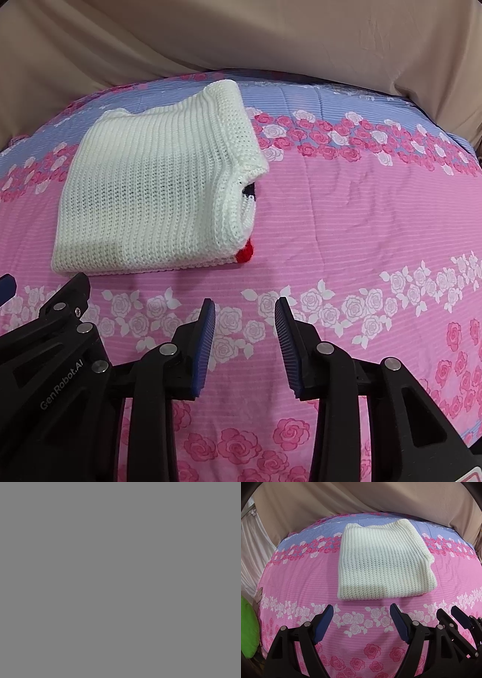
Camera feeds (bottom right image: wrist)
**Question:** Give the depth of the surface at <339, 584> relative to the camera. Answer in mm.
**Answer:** 198

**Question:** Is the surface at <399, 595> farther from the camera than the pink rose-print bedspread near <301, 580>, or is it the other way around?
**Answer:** pink rose-print bedspread near <301, 580>

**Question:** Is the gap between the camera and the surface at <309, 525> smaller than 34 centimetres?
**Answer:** nope

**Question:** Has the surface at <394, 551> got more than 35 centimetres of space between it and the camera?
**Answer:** nope

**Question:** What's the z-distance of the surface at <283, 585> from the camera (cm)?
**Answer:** 26.5

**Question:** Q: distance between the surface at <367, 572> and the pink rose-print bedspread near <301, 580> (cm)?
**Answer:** 22.6

